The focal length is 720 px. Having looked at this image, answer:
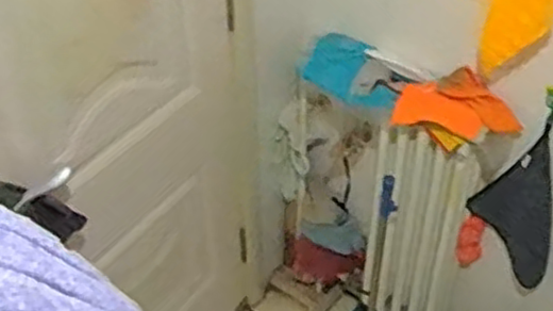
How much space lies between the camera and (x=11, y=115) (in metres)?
1.27

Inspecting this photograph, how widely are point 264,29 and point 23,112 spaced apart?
1.975 feet

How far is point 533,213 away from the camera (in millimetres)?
1634

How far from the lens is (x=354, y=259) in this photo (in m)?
2.14

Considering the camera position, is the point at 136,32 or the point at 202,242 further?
the point at 202,242

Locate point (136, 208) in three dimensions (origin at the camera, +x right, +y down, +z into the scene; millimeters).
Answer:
(-306, 115, 1611)

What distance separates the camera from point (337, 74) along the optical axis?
172.8 cm

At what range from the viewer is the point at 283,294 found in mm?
2334

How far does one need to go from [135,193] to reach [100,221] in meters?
0.12

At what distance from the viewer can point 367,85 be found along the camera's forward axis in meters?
1.63

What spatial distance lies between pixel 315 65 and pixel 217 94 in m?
0.26

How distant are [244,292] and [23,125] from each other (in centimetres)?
106.5

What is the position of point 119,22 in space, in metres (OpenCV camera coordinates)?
(-0.276, -0.234, 1.286)

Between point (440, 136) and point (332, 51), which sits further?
point (332, 51)

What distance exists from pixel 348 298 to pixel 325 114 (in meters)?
0.64

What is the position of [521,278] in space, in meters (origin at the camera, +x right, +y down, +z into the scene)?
(0.588, 0.295, 1.707)

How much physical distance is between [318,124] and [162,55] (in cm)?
60.0

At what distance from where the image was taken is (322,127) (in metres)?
1.92

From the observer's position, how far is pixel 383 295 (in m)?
1.98

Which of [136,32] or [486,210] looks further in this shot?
[486,210]

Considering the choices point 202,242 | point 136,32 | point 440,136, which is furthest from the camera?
point 202,242

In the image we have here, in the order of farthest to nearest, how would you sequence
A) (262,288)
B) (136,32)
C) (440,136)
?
(262,288)
(440,136)
(136,32)

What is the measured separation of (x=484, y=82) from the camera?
5.106 feet
